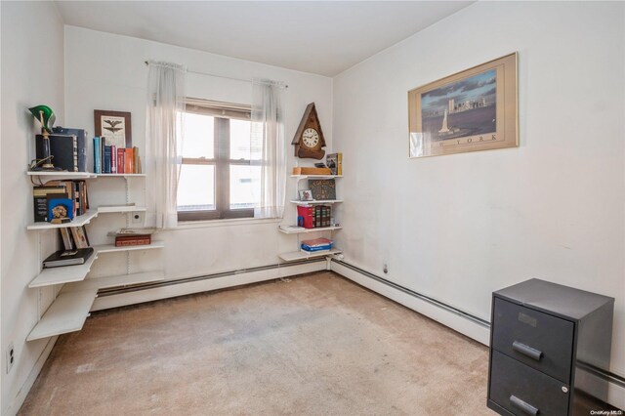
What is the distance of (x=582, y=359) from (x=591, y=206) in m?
0.90

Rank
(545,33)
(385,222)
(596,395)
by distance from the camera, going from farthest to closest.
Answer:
(385,222), (545,33), (596,395)

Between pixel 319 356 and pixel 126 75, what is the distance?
317 centimetres

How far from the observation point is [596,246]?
71.6 inches

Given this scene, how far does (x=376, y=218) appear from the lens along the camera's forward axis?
355 cm

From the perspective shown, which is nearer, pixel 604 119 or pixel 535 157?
pixel 604 119

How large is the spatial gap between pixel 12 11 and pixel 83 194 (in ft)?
4.44

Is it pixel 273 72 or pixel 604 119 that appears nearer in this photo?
pixel 604 119

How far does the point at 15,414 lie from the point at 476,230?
10.5ft

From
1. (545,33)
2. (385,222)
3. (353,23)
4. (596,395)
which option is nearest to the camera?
(596,395)

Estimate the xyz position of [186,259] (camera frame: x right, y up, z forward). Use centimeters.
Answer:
(-142, -58, 343)

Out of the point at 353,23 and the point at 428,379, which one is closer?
the point at 428,379

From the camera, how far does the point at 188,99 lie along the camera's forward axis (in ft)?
10.9

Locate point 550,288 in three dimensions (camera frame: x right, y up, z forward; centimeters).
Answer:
(145, -49, 186)

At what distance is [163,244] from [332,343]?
1937mm

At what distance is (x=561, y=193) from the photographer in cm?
196

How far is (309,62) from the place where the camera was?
145 inches

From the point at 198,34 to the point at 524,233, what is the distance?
10.9ft

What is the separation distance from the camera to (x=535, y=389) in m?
1.54

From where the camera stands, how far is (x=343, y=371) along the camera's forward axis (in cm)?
208

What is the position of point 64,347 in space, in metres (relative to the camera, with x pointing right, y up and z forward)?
(-1.90, -1.07, 2.35)

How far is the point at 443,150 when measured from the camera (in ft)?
8.84

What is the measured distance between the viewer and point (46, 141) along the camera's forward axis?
205 cm
